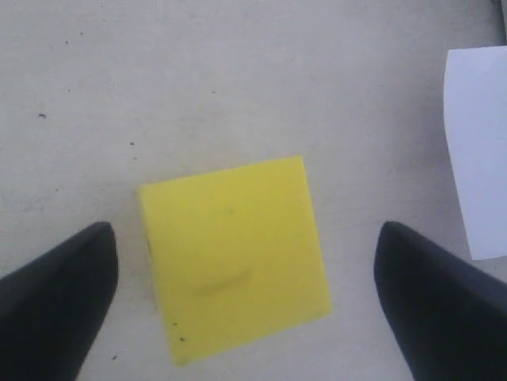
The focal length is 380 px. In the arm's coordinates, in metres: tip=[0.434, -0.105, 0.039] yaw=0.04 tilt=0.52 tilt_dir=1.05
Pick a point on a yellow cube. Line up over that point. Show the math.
Yellow cube: pixel (238, 266)
Spot straight below the gripper: (239, 258)
Gap right in the image ≈ 0.000 m
Gap up in the image ≈ -0.003 m
Image right, in the arm's axes = (cos(yaw), sin(yaw)) = (cos(0.04), sin(0.04)) = (0.999, 0.040)
Image up, in the arm's axes = (-sin(yaw), cos(yaw)) = (-0.040, 0.999)
Move = gap right · image right + gap up · image up = 0.000 · (0.999, 0.040) + (-0.003) · (-0.040, 0.999) = (0.000, -0.003) m
Target = tip + move = (0.434, -0.105) + (0.000, -0.003) = (0.434, -0.108) m
Length of the move = √(0.000² + (-0.003)²) = 0.003 m
Already lined up (within 0.02 m)? 0.003 < 0.02, so yes
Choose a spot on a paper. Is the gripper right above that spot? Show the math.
Paper: pixel (476, 71)
Spot straight below the gripper: (239, 258)
Gap right in the image ≈ 0.135 m
Gap up in the image ≈ 0.091 m
Image right, in the arm's axes = (cos(yaw), sin(yaw)) = (cos(0.04), sin(0.04)) = (0.999, 0.040)
Image up, in the arm's axes = (-sin(yaw), cos(yaw)) = (-0.040, 0.999)
Move = gap right · image right + gap up · image up = 0.135 · (0.999, 0.040) + 0.091 · (-0.040, 0.999) = (0.131, 0.096) m
Target = tip + move = (0.434, -0.105) + (0.131, 0.096) = (0.565, -0.009) m
Length of the move = √(0.131² + 0.096²) = 0.162 m
Lined up (within 0.02 m)? 0.162 ≥ 0.02, so no
